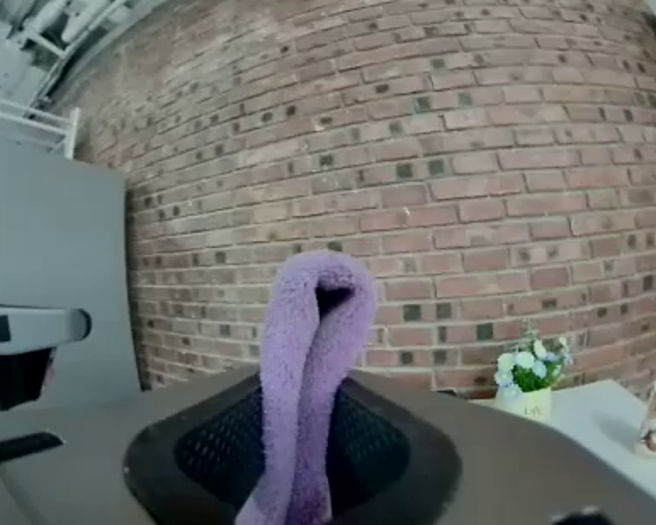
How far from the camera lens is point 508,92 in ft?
1.755

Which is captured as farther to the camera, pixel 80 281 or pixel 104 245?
pixel 104 245

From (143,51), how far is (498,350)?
182.8 cm

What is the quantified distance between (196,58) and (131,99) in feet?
1.325

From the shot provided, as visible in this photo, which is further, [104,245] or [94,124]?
[94,124]

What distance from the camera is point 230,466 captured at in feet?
0.233

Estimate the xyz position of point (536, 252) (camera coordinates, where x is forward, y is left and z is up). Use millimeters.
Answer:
(558, -522, 16)

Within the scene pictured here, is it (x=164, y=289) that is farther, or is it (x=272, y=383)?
(x=164, y=289)

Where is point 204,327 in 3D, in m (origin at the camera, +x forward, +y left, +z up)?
(0.791, 0.406, -0.222)

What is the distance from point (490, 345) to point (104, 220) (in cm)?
123.6

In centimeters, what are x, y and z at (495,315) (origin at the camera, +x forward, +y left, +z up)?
(59.1, -41.9, -13.6)

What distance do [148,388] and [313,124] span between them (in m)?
1.195

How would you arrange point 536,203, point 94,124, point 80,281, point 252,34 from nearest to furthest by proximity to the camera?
point 536,203
point 80,281
point 252,34
point 94,124

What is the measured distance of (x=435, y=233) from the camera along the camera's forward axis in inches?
24.15

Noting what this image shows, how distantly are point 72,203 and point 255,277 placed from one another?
648 millimetres

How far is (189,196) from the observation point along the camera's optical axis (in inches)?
30.58

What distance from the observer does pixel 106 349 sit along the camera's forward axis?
2.236ft

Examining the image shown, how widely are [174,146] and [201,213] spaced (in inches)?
11.86

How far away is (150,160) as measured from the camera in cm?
81.6

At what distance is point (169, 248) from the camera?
2.661ft

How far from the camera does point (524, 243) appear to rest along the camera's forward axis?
563mm

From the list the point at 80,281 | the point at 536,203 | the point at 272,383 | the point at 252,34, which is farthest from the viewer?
the point at 252,34

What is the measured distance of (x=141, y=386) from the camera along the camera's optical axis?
2.938 feet
